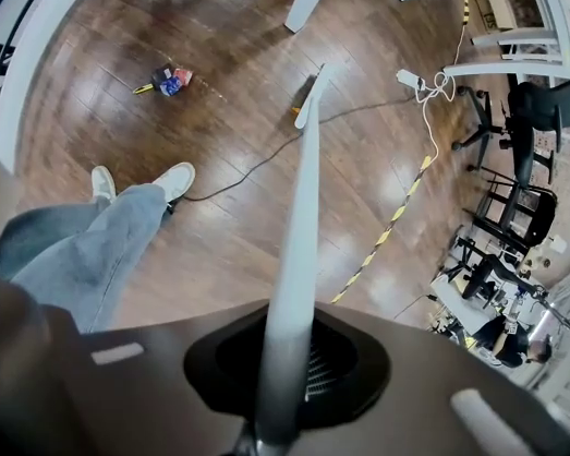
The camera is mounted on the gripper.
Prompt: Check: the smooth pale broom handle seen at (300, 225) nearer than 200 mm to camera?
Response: Yes.

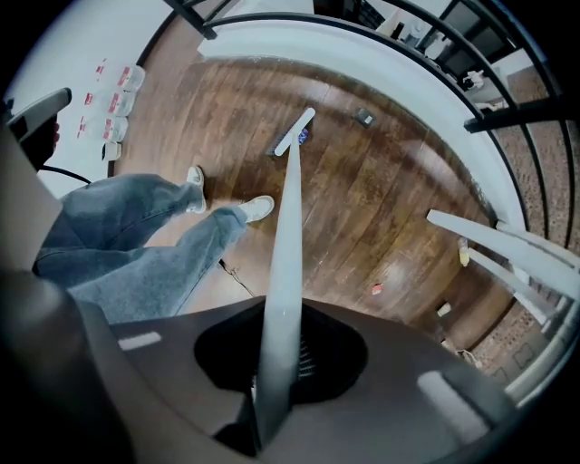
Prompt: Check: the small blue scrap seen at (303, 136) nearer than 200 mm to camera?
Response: No.

